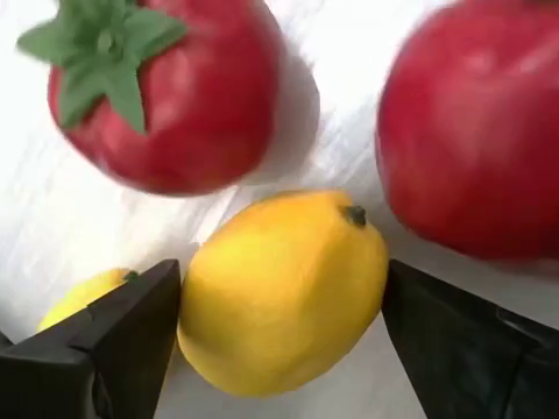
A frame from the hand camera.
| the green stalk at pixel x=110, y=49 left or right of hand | Left. |
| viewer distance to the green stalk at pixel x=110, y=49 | 3 in. |
